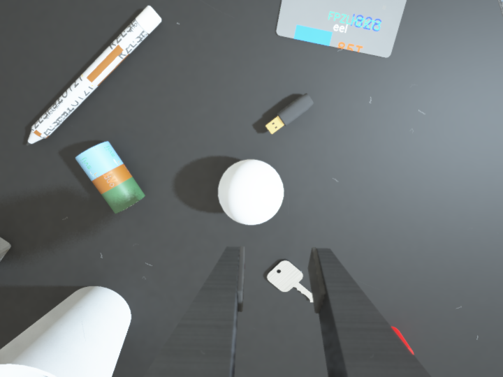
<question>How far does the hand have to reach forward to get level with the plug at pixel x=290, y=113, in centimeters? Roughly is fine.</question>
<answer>12</answer>
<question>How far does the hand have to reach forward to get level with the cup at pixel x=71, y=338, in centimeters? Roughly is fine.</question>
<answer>1</answer>
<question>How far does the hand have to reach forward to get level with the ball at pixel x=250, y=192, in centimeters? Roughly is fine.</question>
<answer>7</answer>
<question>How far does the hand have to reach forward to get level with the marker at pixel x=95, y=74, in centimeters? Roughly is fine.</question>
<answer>13</answer>
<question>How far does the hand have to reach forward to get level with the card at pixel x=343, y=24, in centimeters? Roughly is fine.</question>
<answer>15</answer>
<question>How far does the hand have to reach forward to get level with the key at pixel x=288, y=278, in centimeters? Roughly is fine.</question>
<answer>7</answer>
